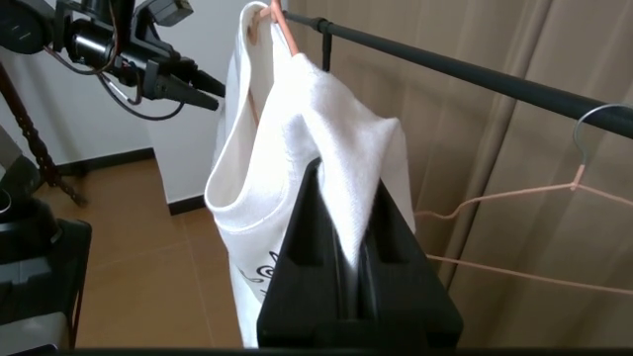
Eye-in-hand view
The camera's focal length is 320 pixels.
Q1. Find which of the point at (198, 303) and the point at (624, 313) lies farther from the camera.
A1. point at (198, 303)

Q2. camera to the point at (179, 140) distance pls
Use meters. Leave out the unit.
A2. 1.61

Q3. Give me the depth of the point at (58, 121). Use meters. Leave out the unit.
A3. 1.95

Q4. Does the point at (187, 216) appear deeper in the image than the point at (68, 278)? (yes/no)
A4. Yes.

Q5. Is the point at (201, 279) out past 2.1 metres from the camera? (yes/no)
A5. No.

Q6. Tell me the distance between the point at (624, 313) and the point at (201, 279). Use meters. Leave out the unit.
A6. 1.45

